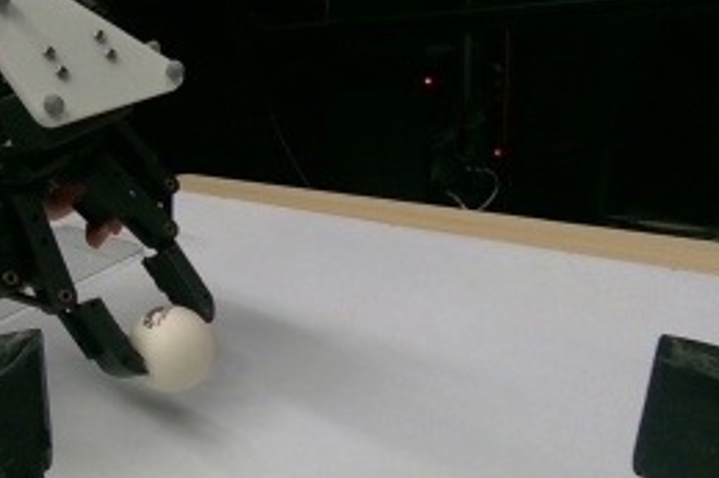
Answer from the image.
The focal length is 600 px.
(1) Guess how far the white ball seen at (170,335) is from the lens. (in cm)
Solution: 26.4 cm.
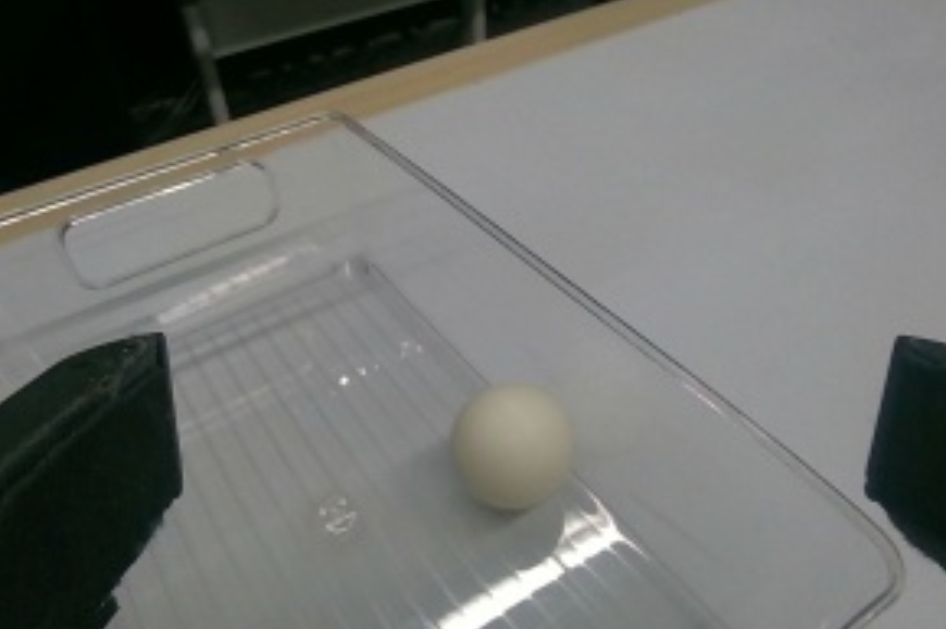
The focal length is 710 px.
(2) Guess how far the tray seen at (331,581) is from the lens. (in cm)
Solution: 22.7 cm.
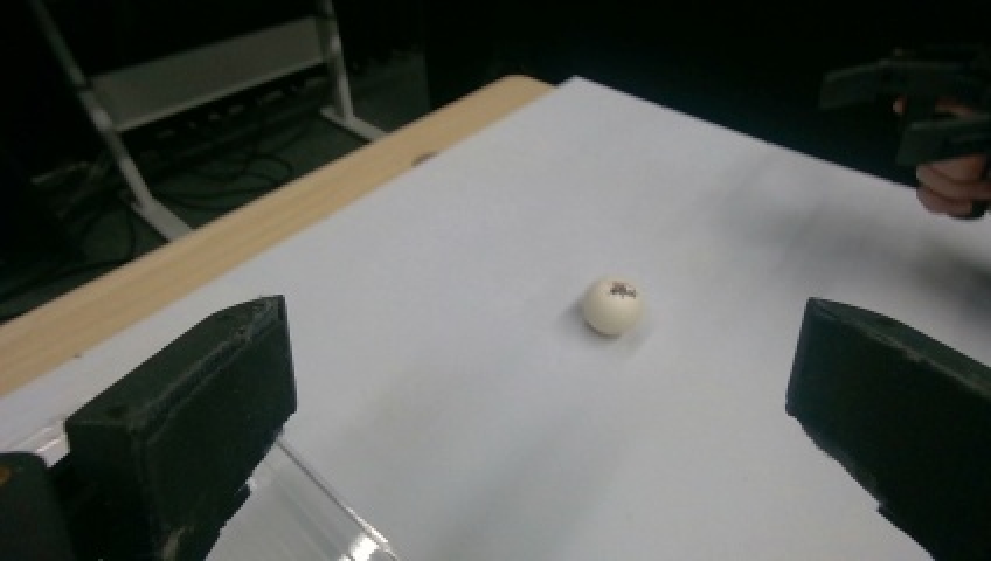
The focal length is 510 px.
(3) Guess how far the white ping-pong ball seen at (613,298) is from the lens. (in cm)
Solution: 33.4 cm.
